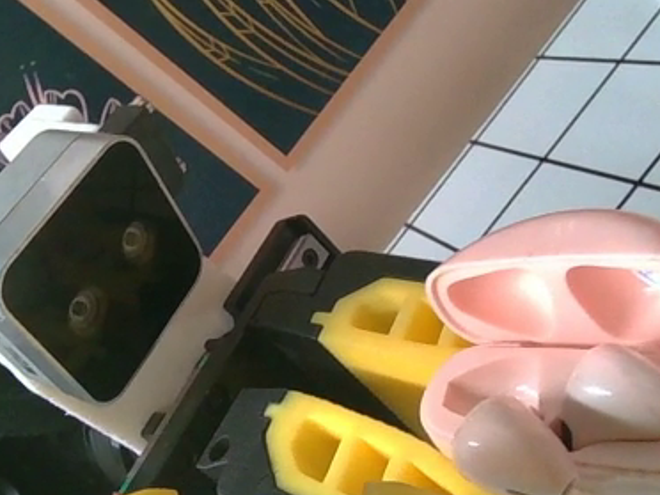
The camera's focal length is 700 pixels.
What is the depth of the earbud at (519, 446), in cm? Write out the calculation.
Physical span ≈ 1.2 cm
Endpoints: (495, 492), (536, 417)
Span in pixels = √((536 − 495)² + (492 − 417)²) = 85 px
Depth = focal length × physical span / span in pixels = 700 × 1.2 / 85 = 9.9 cm
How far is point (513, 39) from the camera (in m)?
0.734
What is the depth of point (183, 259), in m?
0.156
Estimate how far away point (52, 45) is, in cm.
61.7
